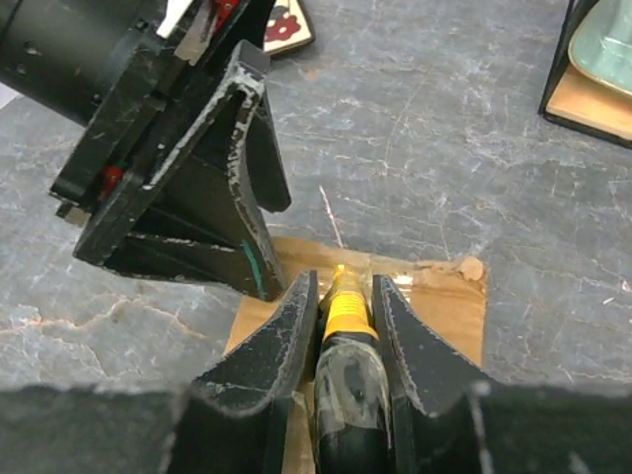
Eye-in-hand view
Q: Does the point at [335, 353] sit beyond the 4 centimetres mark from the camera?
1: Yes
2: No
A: 1: Yes
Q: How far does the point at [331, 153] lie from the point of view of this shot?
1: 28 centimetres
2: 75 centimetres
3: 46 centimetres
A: 3: 46 centimetres
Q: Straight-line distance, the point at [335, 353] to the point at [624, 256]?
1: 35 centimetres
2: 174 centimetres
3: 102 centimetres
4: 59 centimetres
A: 1: 35 centimetres
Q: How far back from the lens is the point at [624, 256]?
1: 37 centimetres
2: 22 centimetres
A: 1: 37 centimetres
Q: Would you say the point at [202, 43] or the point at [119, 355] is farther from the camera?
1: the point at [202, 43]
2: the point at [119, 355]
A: 2: the point at [119, 355]
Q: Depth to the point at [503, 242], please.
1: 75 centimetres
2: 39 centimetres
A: 2: 39 centimetres
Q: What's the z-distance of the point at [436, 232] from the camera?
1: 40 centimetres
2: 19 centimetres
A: 1: 40 centimetres
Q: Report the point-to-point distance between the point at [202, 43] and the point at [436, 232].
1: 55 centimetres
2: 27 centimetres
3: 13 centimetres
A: 2: 27 centimetres
